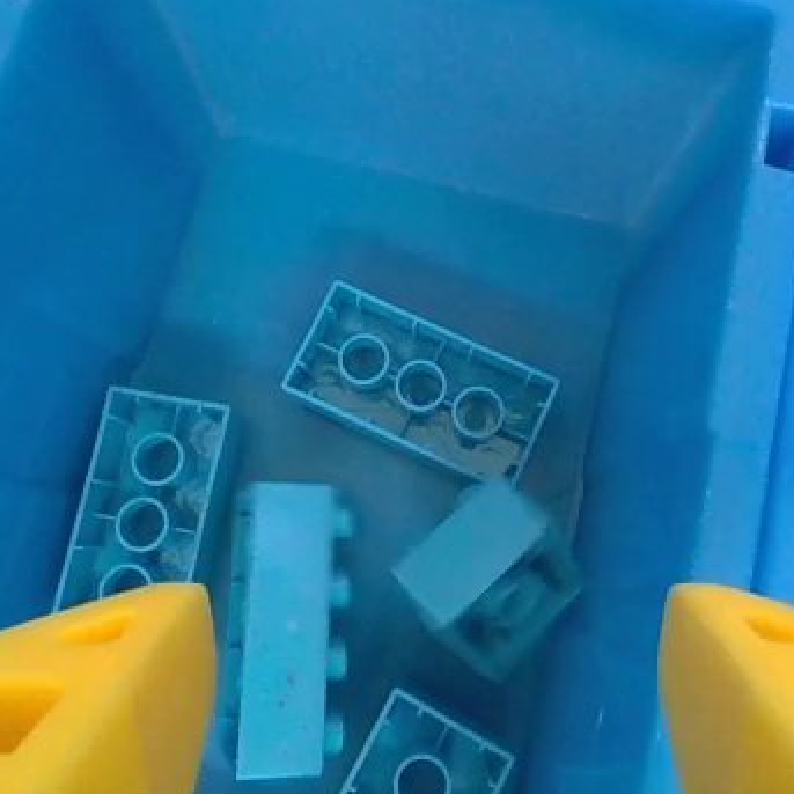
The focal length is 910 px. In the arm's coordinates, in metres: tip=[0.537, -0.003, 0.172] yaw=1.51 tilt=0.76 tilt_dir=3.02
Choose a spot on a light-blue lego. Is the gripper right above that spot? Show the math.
Light-blue lego: pixel (406, 380)
Where the gripper would land: (415, 598)
Error right in the picture ≈ -0.002 m
Error up in the picture ≈ 0.053 m
Picture right, in the arm's axes = (cos(yaw), sin(yaw)) = (cos(1.51), sin(1.51)) = (0.061, 0.998)
Picture up, in the arm's axes = (-sin(yaw), cos(yaw)) = (-0.998, 0.061)
Move = error right × picture right + error up × picture up = -0.002 × (0.061, 0.998) + 0.053 × (-0.998, 0.061) = (-0.053, 0.001) m
New position = tip + move = (0.537, -0.003) + (-0.053, 0.001) = (0.484, -0.002) m
Length of the move = √((-0.053)² + 0.001²) = 0.053 m
Lined up (within 0.02 m)? 0.053 ≥ 0.02, so no
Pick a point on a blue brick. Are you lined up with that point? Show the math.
Blue brick: pixel (149, 519)
Where the gripper would land: (415, 598)
Error right in the picture ≈ -0.065 m
Error up in the picture ≈ 0.018 m
Picture right, in the arm's axes = (cos(yaw), sin(yaw)) = (cos(1.51), sin(1.51)) = (0.061, 0.998)
Picture up, in the arm's axes = (-sin(yaw), cos(yaw)) = (-0.998, 0.061)
Move = error right × picture right + error up × picture up = -0.065 × (0.061, 0.998) + 0.018 × (-0.998, 0.061) = (-0.022, -0.064) m
New position = tip + move = (0.537, -0.003) + (-0.022, -0.064) = (0.515, -0.067) m
Length of the move = √((-0.022)² + (-0.064)²) = 0.068 m
Lined up (within 0.02 m)? 0.068 ≥ 0.02, so no
